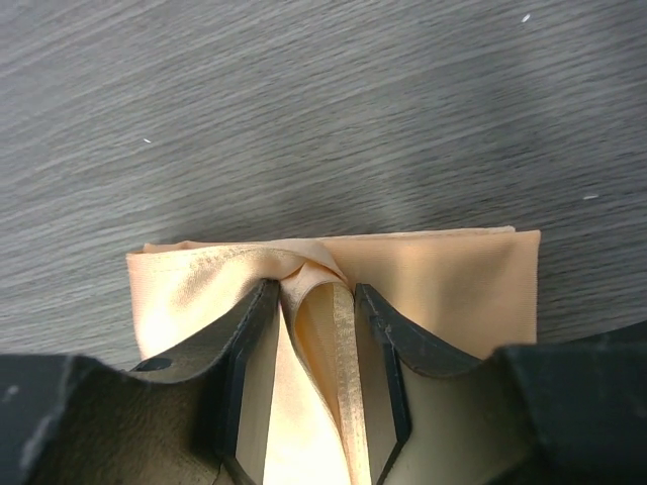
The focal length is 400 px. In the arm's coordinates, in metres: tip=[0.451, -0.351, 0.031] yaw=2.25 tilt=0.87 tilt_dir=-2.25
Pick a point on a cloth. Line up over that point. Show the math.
Cloth: pixel (463, 283)
Going straight down, the gripper lands at: (315, 293)
Error right in the image ≈ 0.053 m
Error up in the image ≈ 0.005 m
Image right, in the arm's axes = (cos(yaw), sin(yaw)) = (cos(2.25), sin(2.25)) = (-0.628, 0.778)
Image up, in the arm's axes = (-sin(yaw), cos(yaw)) = (-0.778, -0.628)
Move = error right × image right + error up × image up = 0.053 × (-0.628, 0.778) + 0.005 × (-0.778, -0.628) = (-0.037, 0.038) m
Goal = tip + move = (0.451, -0.351) + (-0.037, 0.038) = (0.414, -0.313) m
Distance to move = √((-0.037)² + 0.038²) = 0.053 m
Lined up before the move (within 0.02 m)? 0.053 ≥ 0.02, so no
